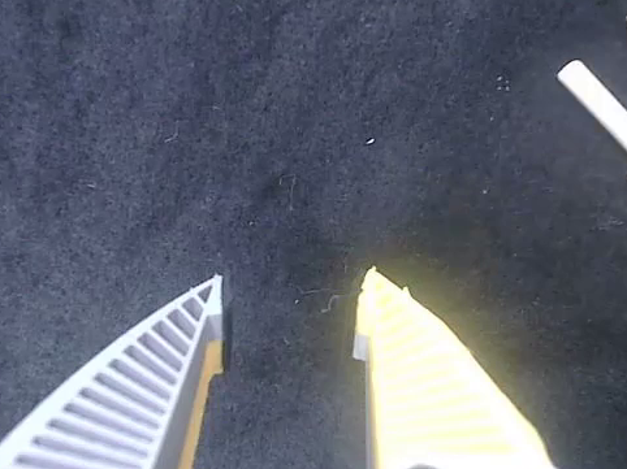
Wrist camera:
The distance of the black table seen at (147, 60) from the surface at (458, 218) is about 9 cm.
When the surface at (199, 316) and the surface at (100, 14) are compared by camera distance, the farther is the surface at (100, 14).
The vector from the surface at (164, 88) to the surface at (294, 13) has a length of 4 cm.
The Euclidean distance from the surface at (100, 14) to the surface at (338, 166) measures 7 cm.
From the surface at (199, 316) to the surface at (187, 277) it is 3 cm.
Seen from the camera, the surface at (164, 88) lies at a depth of 14 cm.
